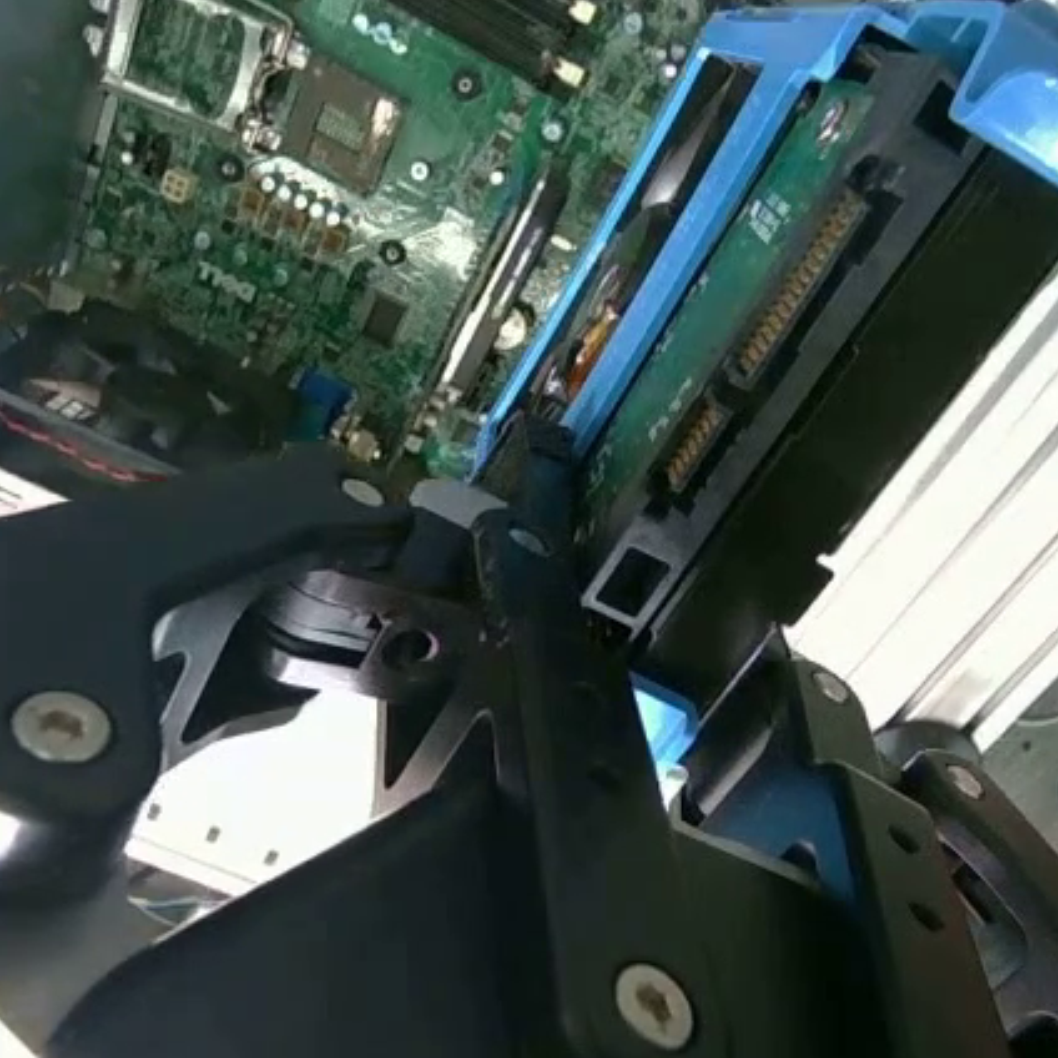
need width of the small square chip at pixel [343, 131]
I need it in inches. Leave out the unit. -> 1.6
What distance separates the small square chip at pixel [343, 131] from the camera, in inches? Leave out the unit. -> 15.8
